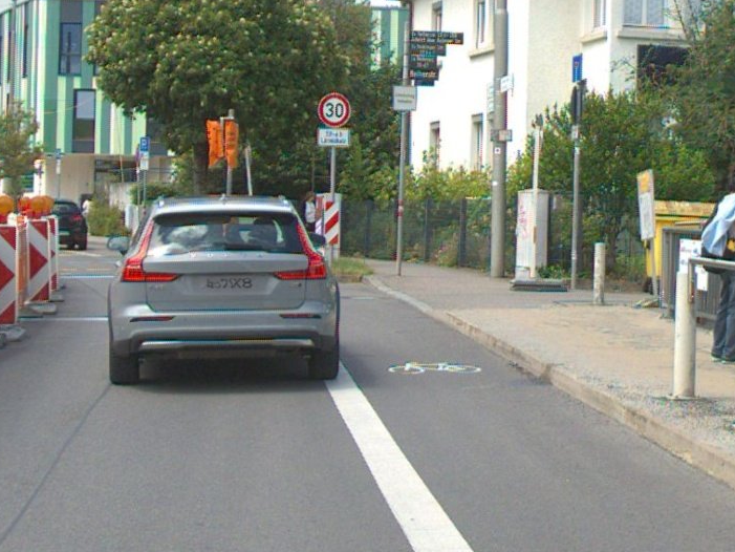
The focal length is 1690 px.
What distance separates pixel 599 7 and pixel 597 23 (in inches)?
17.2

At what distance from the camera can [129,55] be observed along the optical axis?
40191 mm

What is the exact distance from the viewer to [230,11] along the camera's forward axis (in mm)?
40187

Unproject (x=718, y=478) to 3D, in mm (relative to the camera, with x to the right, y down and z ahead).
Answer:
(1850, 1013, 8885)

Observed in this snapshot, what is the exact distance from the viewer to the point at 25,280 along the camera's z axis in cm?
2155

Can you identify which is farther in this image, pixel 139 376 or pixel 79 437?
pixel 139 376

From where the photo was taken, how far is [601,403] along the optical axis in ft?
39.2

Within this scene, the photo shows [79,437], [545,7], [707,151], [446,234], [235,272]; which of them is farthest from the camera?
[545,7]

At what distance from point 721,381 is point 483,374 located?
8.06 ft

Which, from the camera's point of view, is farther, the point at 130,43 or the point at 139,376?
the point at 130,43

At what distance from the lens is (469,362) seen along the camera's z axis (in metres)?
14.9

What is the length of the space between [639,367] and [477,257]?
19936mm

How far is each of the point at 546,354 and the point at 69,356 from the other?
460 cm

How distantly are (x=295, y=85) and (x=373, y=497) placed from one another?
33.3 meters

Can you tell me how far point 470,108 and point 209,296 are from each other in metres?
31.2

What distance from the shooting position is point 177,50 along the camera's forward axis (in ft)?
130

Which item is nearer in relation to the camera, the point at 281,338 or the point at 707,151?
the point at 281,338

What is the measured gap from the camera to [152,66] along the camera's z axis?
40.5m

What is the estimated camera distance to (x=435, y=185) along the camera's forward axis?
38.6 m

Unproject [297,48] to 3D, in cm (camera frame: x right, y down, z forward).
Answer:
(-170, -524, 4089)

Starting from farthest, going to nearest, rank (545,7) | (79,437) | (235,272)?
1. (545,7)
2. (235,272)
3. (79,437)

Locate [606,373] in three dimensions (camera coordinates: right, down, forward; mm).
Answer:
(1797, 690, 12668)

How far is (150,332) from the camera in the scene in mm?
12752
